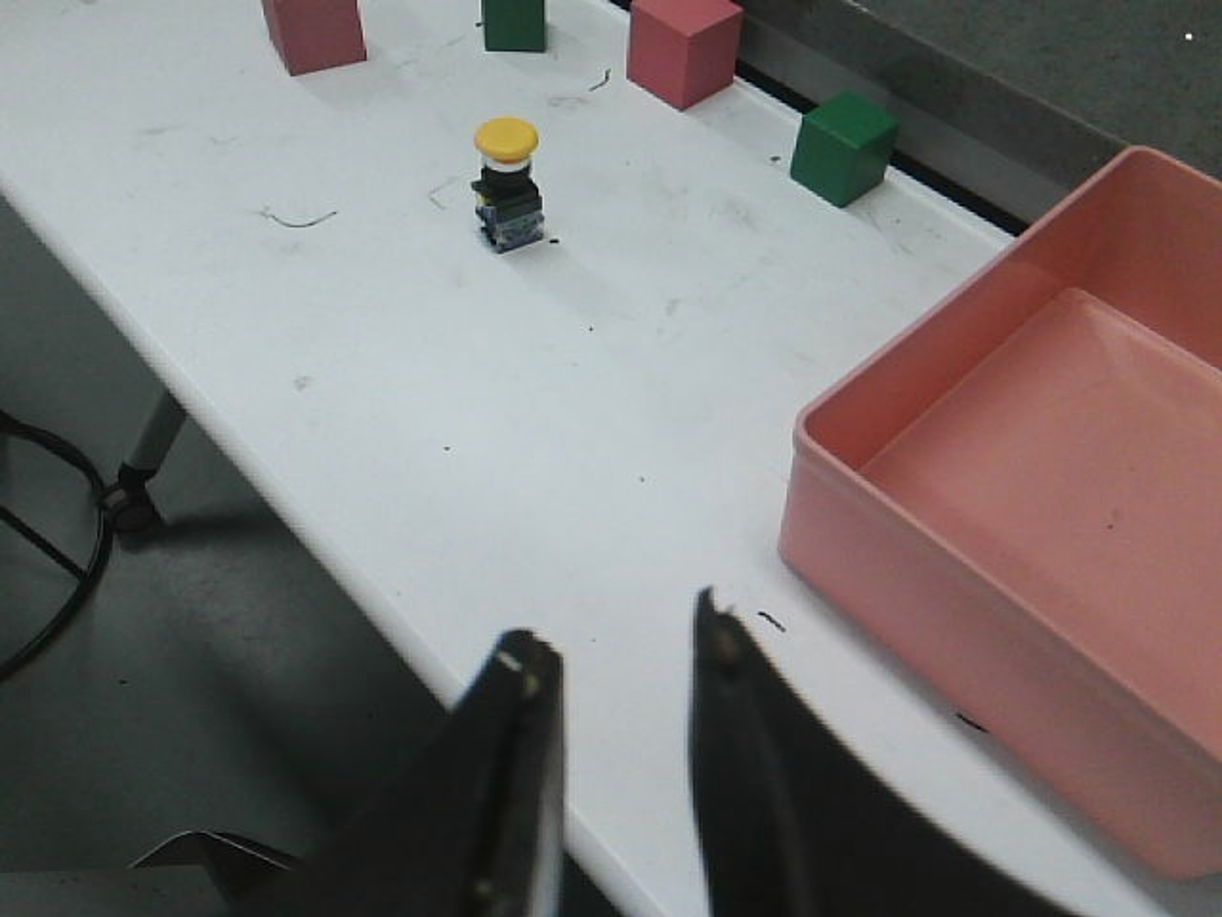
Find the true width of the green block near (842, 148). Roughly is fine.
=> about 7 centimetres
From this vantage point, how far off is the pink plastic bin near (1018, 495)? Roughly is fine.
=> about 51 centimetres
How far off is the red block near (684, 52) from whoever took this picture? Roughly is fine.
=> about 67 centimetres
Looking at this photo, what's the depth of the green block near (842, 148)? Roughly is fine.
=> about 62 centimetres
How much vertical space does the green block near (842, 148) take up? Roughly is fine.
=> about 5 centimetres
